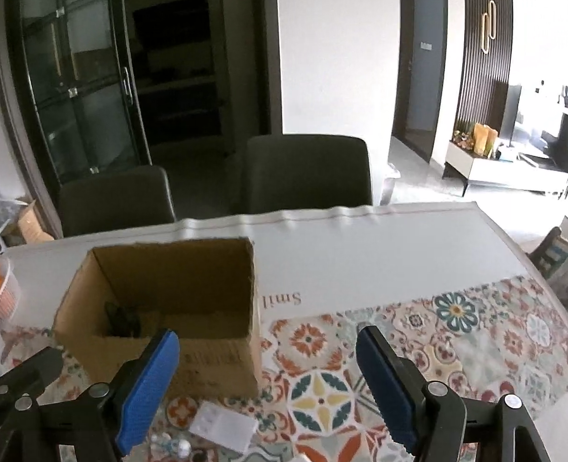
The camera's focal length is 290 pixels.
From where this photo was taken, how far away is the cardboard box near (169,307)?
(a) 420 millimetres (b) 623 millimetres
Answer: (a)
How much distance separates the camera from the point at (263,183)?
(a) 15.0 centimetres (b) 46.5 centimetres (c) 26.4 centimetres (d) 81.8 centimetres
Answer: (d)
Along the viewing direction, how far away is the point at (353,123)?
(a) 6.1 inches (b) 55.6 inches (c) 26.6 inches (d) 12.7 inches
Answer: (b)
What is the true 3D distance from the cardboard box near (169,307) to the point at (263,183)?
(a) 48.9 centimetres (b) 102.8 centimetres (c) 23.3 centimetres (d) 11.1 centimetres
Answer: (a)
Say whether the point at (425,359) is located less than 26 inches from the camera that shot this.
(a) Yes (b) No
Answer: (a)
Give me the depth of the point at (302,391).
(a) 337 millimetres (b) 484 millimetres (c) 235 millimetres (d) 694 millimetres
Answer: (a)
